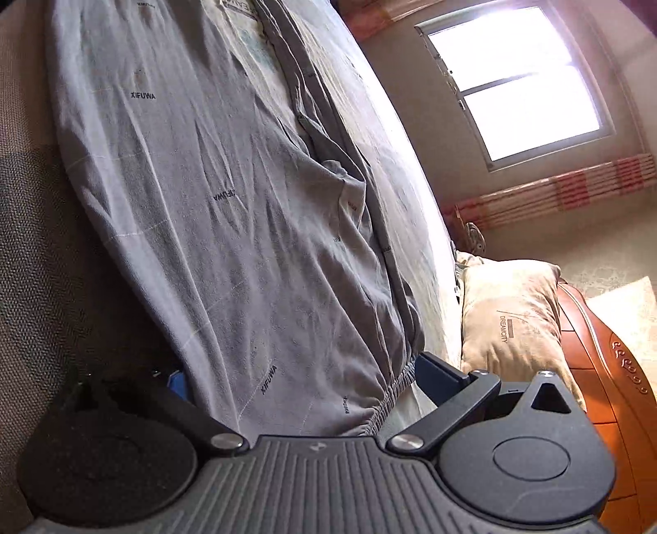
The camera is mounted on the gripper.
the curtain located at (x=566, y=192) vs the tan pillow located at (x=509, y=321) closest: the tan pillow
distance to the spot at (x=423, y=272) minus distance to the spot at (x=212, y=367): 45.7 centimeters
range the curtain located at (x=566, y=192) to the spot at (x=576, y=226): 33.7 centimeters
nearer of the spot at (x=362, y=309) and the cloth located at (x=214, y=205): the cloth located at (x=214, y=205)
